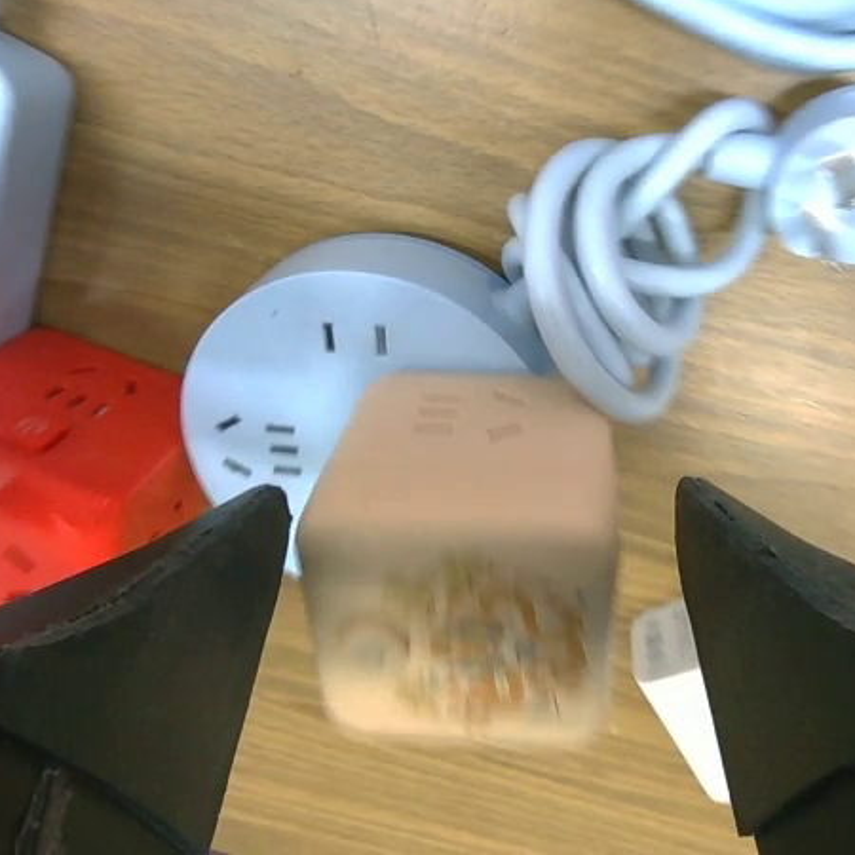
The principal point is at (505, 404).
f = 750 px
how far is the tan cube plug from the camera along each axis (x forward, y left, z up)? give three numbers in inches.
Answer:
(5.0, 0.3, -0.9)
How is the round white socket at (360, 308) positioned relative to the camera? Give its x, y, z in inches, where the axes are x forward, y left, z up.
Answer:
(6.8, 1.3, 0.9)
